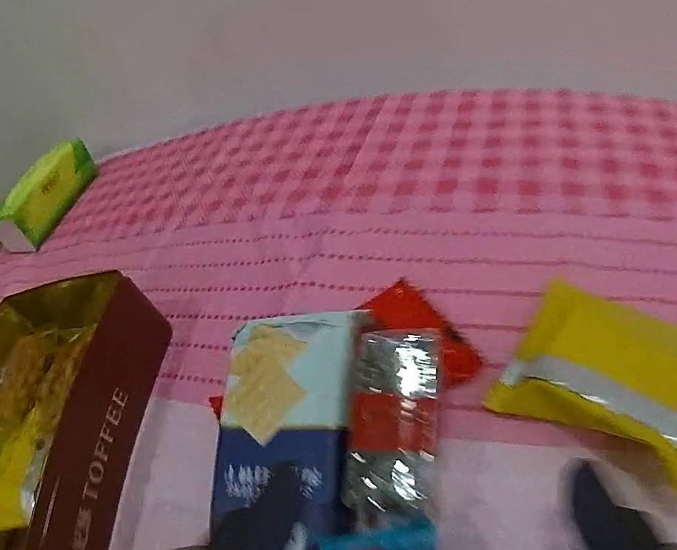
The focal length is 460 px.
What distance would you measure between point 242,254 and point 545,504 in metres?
0.229

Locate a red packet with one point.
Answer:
(431, 318)

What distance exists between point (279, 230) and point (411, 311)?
12.7 centimetres

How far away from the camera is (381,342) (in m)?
0.156

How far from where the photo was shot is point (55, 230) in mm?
471

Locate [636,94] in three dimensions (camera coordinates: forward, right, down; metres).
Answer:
(0.298, 0.232, -0.162)

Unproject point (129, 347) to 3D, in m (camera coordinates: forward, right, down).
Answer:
(0.233, -0.117, 0.035)

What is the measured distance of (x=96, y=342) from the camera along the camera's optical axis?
21.0 centimetres

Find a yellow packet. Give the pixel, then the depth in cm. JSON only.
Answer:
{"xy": [624, 386], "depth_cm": 13.6}

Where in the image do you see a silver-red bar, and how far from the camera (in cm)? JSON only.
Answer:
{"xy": [398, 416], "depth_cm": 14.1}

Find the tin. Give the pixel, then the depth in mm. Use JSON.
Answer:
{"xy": [90, 438], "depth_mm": 194}

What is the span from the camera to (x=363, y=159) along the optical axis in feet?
1.059

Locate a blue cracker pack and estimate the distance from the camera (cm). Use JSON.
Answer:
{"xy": [283, 393], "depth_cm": 17.5}

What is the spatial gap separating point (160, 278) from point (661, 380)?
307 millimetres

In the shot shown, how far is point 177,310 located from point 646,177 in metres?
0.306

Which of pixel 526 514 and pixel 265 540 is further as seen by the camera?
pixel 526 514

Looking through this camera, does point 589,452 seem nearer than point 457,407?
Yes

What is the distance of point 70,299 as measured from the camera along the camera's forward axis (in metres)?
0.278

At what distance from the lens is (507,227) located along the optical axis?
0.236 metres

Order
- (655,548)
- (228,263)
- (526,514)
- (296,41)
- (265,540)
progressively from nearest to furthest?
(655,548), (265,540), (526,514), (228,263), (296,41)

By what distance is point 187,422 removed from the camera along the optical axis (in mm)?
220

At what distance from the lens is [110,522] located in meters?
0.190
